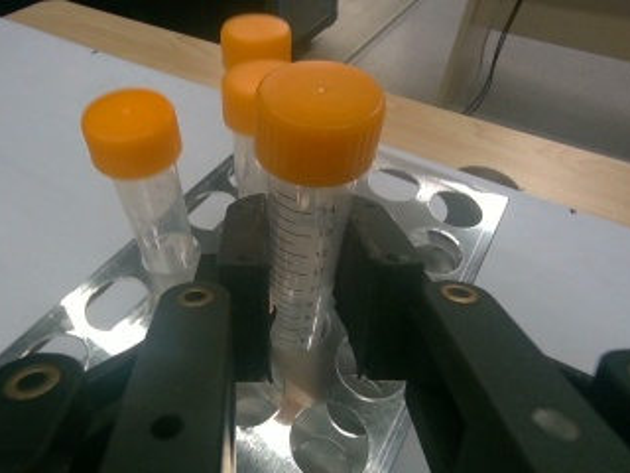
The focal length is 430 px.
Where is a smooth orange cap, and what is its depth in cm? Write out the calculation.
Location: (254, 34)
Edge pixels: (220, 42), (289, 35)
Span in pixels = √((289 − 220)² + (42 − 35)²) = 69 px
Real span ≈ 2.0 cm
Distance from the camera = focal length × real span ÷ span in pixels = 430 × 2.0 ÷ 69 = 12.5 cm
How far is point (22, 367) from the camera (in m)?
0.060
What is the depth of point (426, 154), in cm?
32.3
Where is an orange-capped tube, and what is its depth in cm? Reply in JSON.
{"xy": [128, 123], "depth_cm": 9.3}
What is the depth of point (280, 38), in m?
0.123
